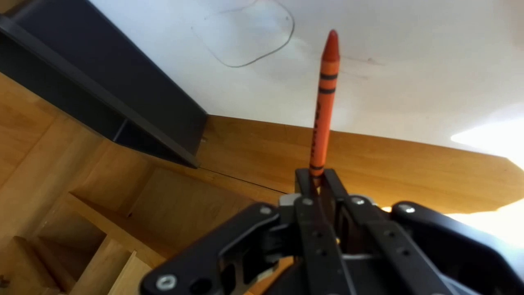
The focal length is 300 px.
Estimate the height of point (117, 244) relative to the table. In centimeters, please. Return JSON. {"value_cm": 15.8}
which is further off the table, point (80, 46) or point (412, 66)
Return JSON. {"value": "point (80, 46)"}
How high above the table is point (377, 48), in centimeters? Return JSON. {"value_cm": 0.0}
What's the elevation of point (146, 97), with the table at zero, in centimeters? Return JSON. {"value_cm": 2.7}
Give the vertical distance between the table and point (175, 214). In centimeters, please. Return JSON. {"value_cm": 8.5}
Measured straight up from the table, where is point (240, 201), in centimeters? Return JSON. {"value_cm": 2.2}
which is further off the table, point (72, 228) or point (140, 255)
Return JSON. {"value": "point (72, 228)"}
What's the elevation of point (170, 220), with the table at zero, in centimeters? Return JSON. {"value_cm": 9.9}
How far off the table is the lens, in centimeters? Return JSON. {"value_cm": 9.8}
